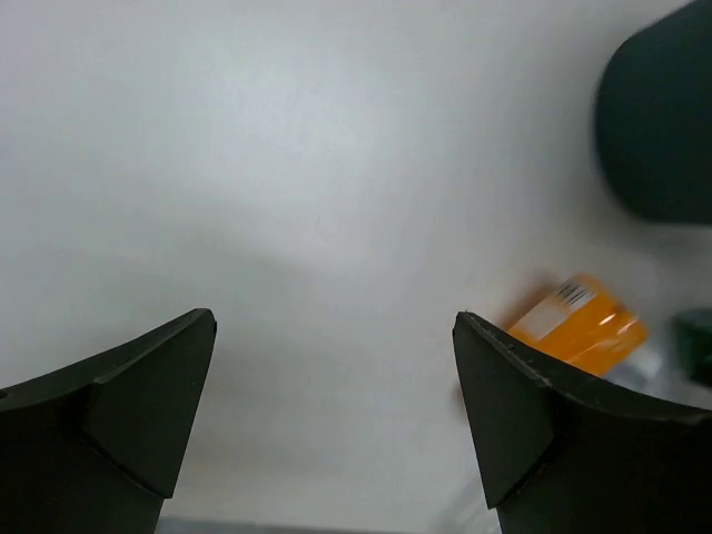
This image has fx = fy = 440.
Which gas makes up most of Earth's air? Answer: Nitrogen makes up most of Earth's air.
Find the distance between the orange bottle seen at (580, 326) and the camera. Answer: 0.281 m
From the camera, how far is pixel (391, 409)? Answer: 0.314 m
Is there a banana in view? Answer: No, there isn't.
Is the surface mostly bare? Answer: Yes, most of the pale surface is empty.
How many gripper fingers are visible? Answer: Two gripper fingers are visible.
